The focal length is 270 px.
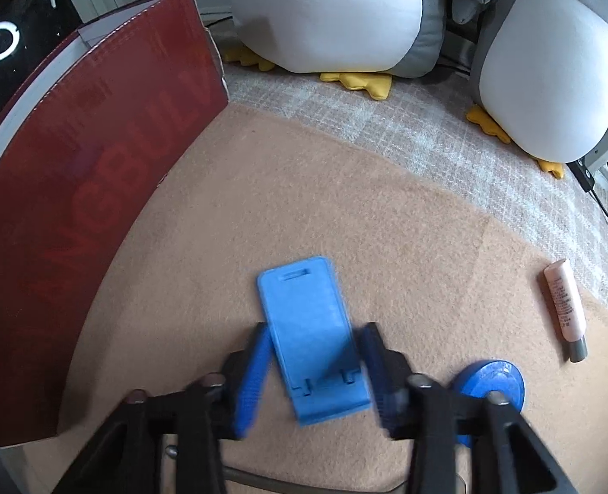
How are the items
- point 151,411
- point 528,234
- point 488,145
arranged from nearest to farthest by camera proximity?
1. point 151,411
2. point 528,234
3. point 488,145

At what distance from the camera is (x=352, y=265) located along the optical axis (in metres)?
0.130

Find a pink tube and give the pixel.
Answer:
[563,307]

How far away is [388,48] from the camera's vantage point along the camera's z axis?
5.38 inches

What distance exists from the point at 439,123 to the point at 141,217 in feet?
0.702

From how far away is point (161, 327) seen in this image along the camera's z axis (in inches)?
4.90

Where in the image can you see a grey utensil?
[306,490]

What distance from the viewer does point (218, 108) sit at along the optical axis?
16.6 centimetres

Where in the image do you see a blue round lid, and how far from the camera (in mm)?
[494,383], 93 mm

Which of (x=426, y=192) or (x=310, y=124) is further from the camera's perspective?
(x=310, y=124)

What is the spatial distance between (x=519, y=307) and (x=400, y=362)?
0.098 m

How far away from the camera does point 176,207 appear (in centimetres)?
14.7

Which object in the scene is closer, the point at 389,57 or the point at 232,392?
the point at 232,392

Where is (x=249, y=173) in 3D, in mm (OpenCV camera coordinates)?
(-32, -43, 151)

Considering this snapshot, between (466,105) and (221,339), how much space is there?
246 millimetres

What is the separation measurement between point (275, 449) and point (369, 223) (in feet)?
0.413

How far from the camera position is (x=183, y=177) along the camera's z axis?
0.505ft

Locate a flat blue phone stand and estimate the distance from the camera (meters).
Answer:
[310, 329], 0.117 meters

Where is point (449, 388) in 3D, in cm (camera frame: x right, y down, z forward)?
(7.3, 7.1, 10.6)

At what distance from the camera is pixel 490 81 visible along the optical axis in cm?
12.4

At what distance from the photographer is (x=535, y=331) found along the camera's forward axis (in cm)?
11.0
